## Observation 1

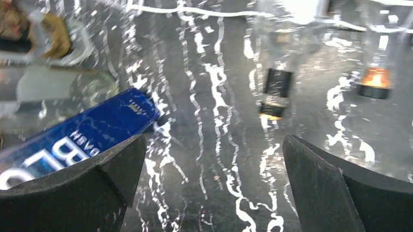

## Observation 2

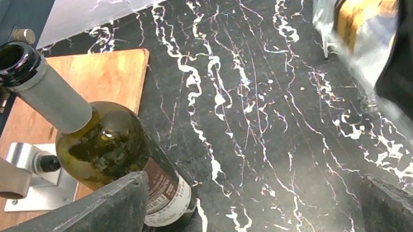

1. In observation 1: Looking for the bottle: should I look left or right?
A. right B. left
A
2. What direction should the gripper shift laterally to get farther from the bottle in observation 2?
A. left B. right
B
